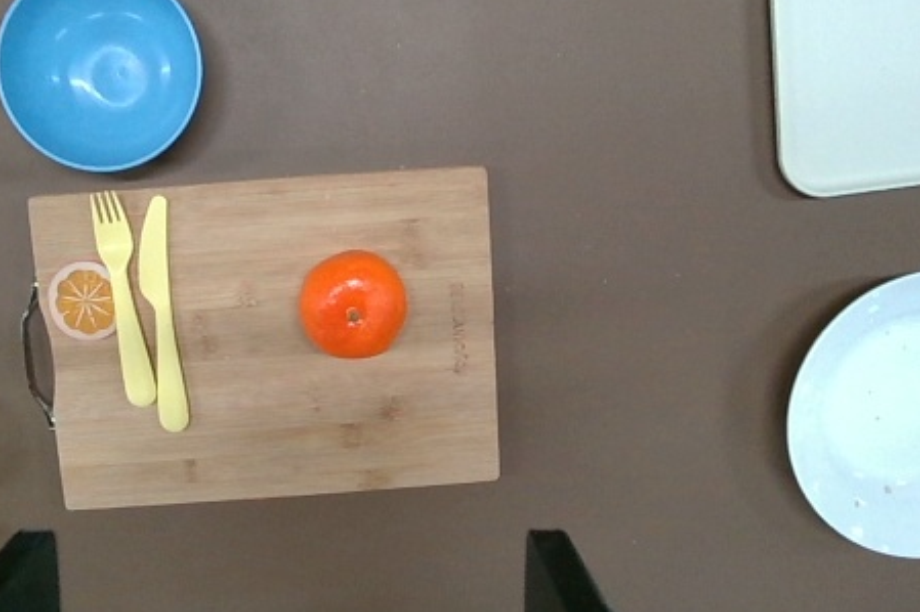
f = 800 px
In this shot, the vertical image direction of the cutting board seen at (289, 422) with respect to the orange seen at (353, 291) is down.
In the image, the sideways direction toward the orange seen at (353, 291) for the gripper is right.
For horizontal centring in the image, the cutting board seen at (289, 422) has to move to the right.
